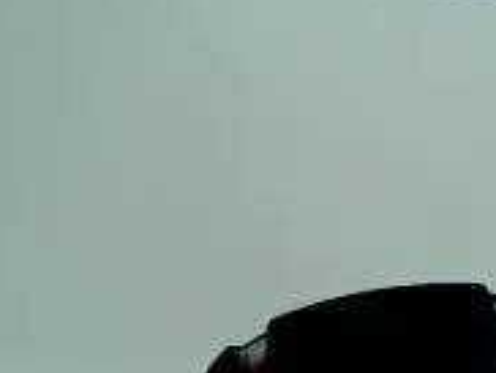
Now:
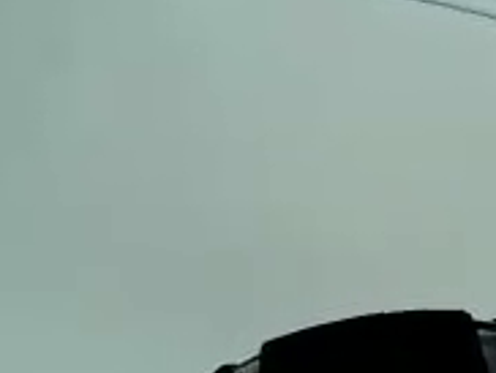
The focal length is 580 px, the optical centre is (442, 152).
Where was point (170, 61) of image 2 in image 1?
[173, 69]
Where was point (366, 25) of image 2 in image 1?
[371, 16]
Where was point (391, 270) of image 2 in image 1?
[408, 259]
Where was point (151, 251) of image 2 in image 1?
[162, 259]
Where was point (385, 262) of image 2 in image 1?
[402, 251]
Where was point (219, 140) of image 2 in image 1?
[226, 142]
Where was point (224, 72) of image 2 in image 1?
[229, 74]
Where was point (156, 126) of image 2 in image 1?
[163, 134]
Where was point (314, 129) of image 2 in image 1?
[323, 123]
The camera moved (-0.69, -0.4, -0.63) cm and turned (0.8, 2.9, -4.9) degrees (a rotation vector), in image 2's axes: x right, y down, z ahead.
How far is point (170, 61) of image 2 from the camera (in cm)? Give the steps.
Same point in image 1: (173, 69)
Lens distortion: too large to triangulate
Depth: about 26.5 cm
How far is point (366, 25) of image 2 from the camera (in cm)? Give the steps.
Same point in image 1: (371, 16)
Lens distortion: small
With the camera's turn undone = (371, 16) rotated by (-0.8, -2.9, 4.9) degrees = (353, 17)
Parallax in x = 353 - 366 = -13 px
Pixels from centre = 353 - 442 = -89 px
Depth = (focal length * move right - pixels from centre * move ahead) / parallax = (580 * (-0.69) - (-89) * (-0.63)) / (-13) = (-400.2 - 56.07) / (-13) = -456.27 / (-13) = 35.1 cm
